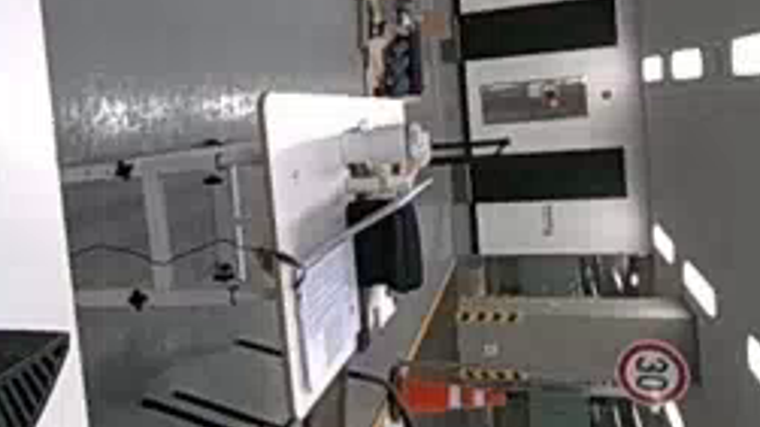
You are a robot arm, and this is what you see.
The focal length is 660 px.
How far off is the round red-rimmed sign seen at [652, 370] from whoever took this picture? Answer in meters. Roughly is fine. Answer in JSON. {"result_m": 4.44}
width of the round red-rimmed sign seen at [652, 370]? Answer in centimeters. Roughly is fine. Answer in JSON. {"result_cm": 46}
